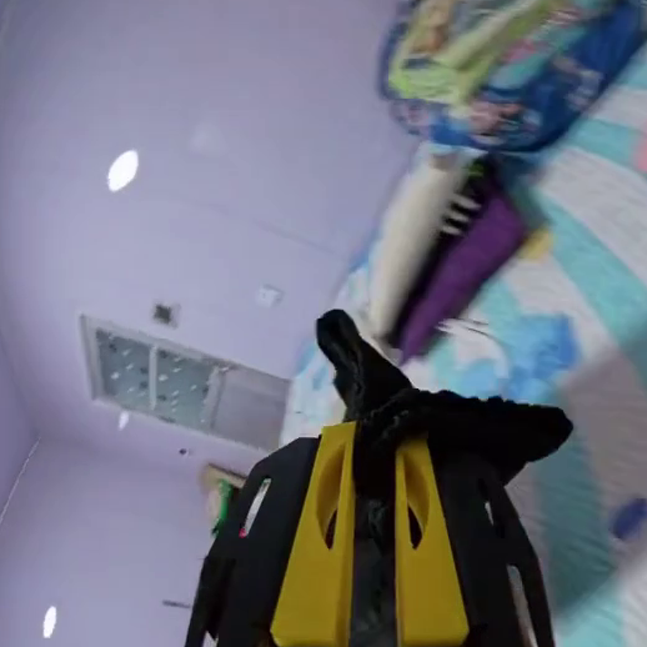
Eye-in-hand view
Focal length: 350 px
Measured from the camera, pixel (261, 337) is 2.0 m away.
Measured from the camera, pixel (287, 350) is 2.0 m away.
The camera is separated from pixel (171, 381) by 2.3 m.
